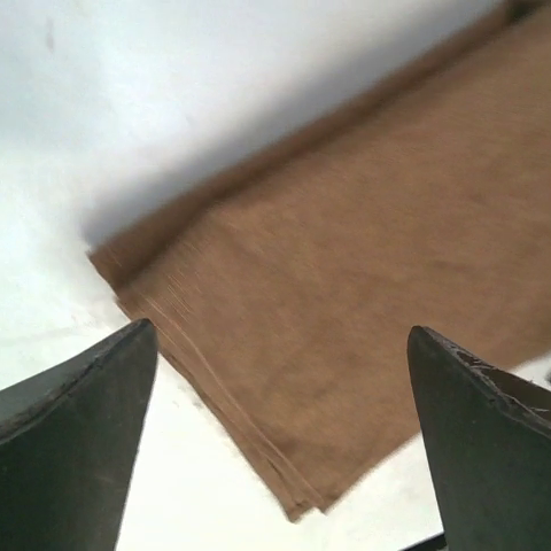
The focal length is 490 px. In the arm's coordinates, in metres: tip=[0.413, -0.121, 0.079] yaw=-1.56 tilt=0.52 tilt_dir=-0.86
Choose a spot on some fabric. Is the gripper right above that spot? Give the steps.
Fabric: pixel (392, 224)
Going straight down, the gripper lands at: (213, 240)
Offset right in the picture: about 0.089 m
Offset up in the picture: about -0.011 m (measured in the arm's xy plane; from this camera angle, the point appears above the landing spot)
Picture right, in the arm's axes = (cos(yaw), sin(yaw)) = (cos(-1.56), sin(-1.56)) = (0.011, -1.000)
Picture up, in the arm's axes = (-sin(yaw), cos(yaw)) = (1.000, 0.011)
Move = offset right * picture right + offset up * picture up = 0.089 * (0.011, -1.000) + (-0.011) * (1.000, 0.011) = (-0.010, -0.089) m
New position = tip + move = (0.413, -0.121) + (-0.010, -0.089) = (0.403, -0.210) m
Distance to move = sqrt((-0.010)^2 + (-0.089)^2) = 0.090 m
Lined up (within 0.02 m)? 0.090 >= 0.02, so no
